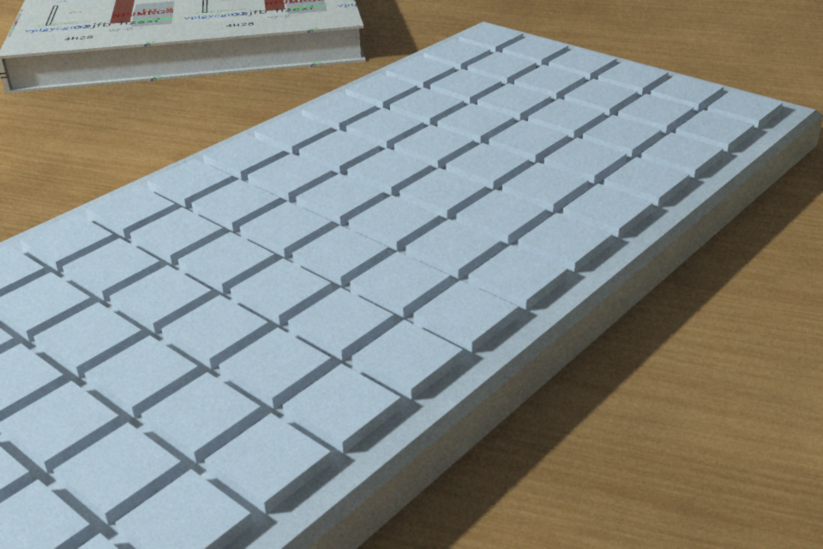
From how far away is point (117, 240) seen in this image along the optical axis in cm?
24.0

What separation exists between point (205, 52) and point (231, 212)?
13.6 cm

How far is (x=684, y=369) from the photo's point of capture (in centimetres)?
22.0

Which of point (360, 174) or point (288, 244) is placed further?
point (360, 174)

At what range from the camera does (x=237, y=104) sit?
1.134ft

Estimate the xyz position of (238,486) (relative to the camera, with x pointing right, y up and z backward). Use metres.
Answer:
(-0.030, -0.037, -0.173)

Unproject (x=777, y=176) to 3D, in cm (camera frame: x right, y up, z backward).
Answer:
(10.6, 2.8, -28.5)

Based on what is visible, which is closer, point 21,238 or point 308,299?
point 308,299

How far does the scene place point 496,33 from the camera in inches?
13.71

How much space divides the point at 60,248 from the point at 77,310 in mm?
26

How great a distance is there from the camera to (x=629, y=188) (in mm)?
255

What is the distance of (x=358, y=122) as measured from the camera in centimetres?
29.1

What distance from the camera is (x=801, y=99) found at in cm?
33.6

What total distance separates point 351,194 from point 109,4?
19.4cm

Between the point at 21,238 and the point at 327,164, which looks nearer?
the point at 21,238

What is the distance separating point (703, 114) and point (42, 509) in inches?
8.27

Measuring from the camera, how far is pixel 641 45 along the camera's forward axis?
0.380 meters
